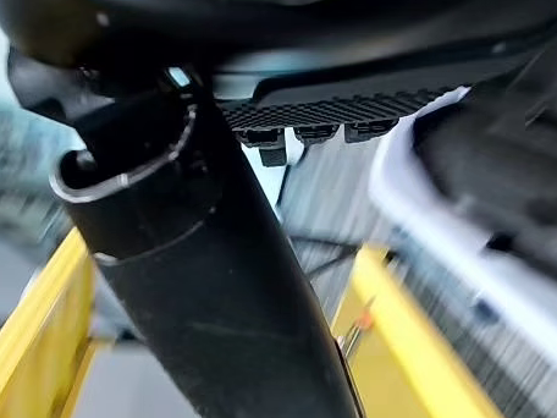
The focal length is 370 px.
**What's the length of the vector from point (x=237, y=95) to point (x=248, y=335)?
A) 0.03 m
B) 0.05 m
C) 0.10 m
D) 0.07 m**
B

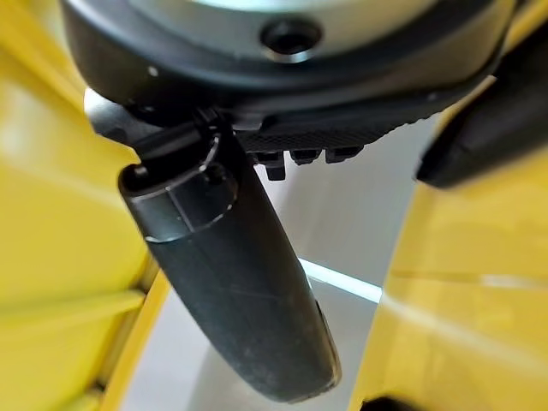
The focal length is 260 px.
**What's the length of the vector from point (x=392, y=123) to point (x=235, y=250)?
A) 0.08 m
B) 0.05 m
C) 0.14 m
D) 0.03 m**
B

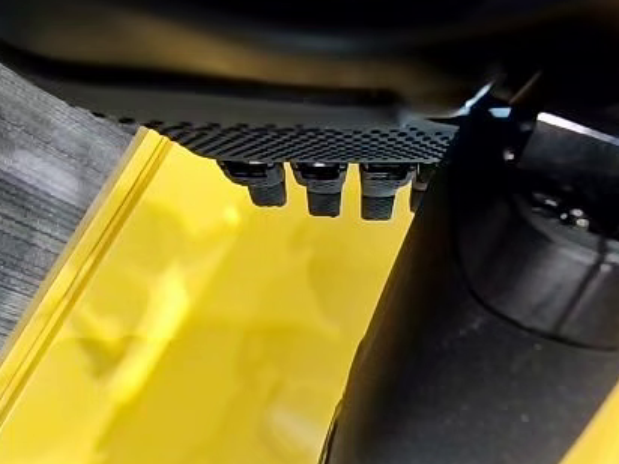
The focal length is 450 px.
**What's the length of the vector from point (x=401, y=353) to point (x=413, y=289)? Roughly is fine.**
0.01 m.

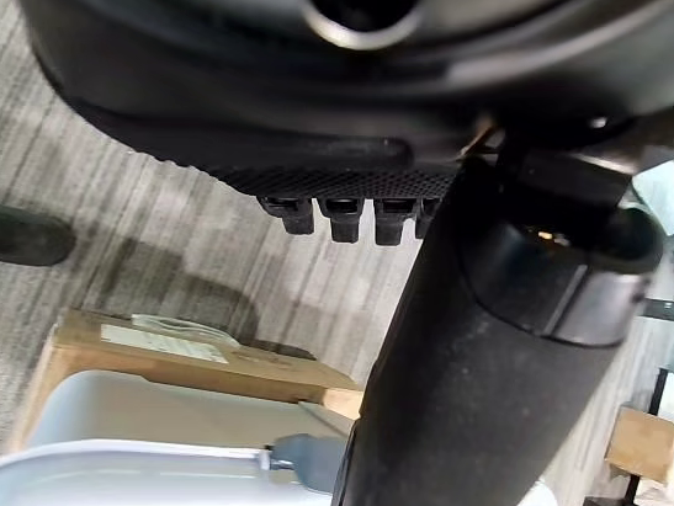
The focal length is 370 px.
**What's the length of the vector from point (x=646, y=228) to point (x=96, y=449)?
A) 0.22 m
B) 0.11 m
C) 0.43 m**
A

